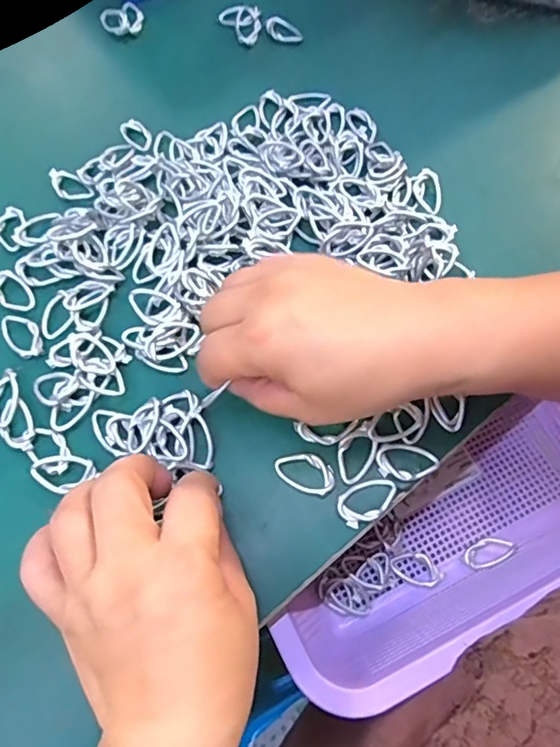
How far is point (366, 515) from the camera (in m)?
0.261
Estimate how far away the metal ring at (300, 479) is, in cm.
26.9
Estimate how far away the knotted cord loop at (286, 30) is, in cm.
39.5
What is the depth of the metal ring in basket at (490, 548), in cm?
33.6
